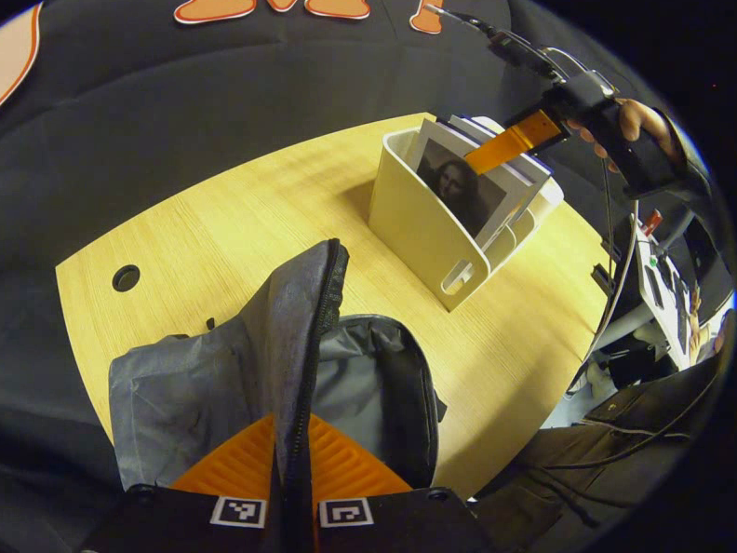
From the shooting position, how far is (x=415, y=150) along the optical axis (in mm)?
401

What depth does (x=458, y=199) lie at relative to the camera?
1.284 feet

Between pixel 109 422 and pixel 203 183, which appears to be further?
pixel 203 183

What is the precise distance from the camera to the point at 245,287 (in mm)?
420

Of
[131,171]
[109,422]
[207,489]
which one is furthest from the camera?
[131,171]

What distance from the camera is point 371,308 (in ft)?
1.468

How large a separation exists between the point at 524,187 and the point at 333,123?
1.811ft

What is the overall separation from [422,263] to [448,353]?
16.1cm

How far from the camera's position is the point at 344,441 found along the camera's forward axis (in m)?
0.105

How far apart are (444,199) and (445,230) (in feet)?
0.203

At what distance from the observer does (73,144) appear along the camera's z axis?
0.227m

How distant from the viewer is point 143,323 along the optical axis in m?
0.347

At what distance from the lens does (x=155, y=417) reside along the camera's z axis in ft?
0.841

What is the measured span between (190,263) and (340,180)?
0.359 m

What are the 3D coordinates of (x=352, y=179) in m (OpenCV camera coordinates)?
(-0.025, -0.236, 0.611)

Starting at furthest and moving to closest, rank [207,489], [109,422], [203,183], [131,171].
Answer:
[203,183], [131,171], [109,422], [207,489]

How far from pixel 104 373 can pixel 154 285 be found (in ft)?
0.606

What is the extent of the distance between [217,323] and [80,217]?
35.3 centimetres

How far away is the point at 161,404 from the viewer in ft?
0.881

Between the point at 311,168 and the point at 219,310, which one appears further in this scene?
the point at 311,168

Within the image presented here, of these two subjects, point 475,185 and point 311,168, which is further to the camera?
point 311,168

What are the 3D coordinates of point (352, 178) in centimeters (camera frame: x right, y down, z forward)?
(-2.5, -23.9, 61.3)

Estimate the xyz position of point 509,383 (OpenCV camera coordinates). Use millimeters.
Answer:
(249, 188, 433)
